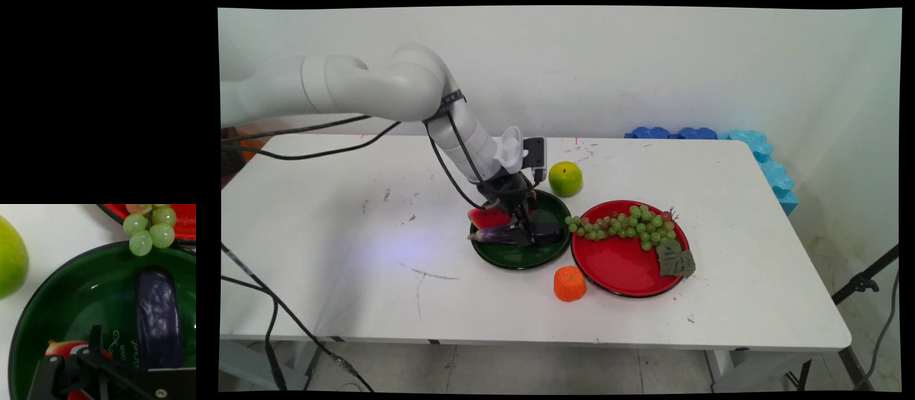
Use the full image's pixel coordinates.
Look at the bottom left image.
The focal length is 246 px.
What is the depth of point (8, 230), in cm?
19.6
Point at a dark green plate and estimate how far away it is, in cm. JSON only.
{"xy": [67, 298], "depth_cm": 23.1}
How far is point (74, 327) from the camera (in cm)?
23.5
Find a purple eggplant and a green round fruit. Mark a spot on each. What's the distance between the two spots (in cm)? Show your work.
Purple eggplant: pixel (158, 310), depth: about 20.3 cm
Green round fruit: pixel (2, 257), depth: about 18.6 cm
Gap in the image plane: about 12.6 cm
Depth gap = 20.3 - 18.6 = 1.7 cm
Total distance = sqrt(gap in the image plane^2 + depth gap^2) = sqrt(12.6^2 + 1.7^2) = 12.7 cm
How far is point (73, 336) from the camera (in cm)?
23.4
